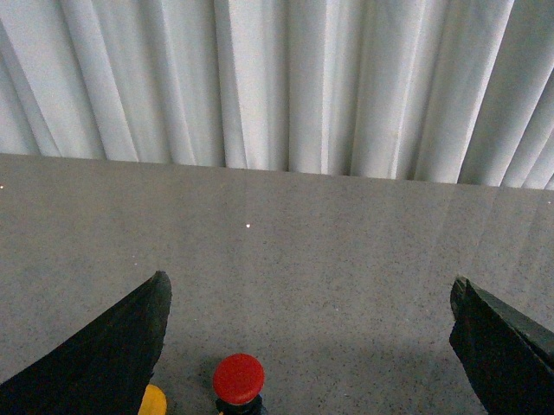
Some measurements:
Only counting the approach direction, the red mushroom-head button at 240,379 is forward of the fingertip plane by 7.9 centimeters.
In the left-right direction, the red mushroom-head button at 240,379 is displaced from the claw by 3.5 centimeters left.
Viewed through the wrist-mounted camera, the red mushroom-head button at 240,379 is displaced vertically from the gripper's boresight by 16.2 centimeters down.
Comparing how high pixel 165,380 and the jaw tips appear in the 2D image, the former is lower.
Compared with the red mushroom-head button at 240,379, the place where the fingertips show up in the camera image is higher.
